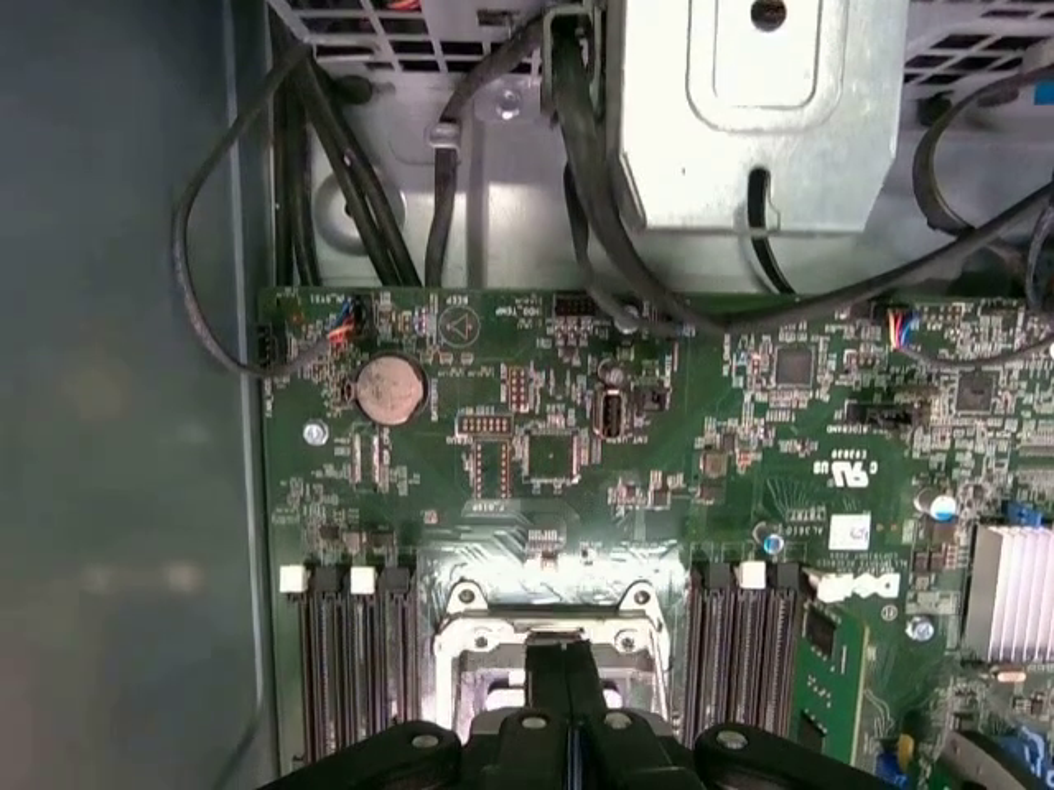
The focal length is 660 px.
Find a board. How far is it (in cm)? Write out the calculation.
Pixel: (562, 460)
Opposite edges: (268, 530), (970, 542)
Span in the image = √((970 - 268)² + (542 - 530)²) = 702 px
Actual span ≈ 22.5 cm
Distance = focal length × actual span / span in the image = 660 × 22.5 / 702 = 21.2 cm
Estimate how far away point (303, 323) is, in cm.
19.5
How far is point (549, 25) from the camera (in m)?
0.129
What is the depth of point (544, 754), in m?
0.095
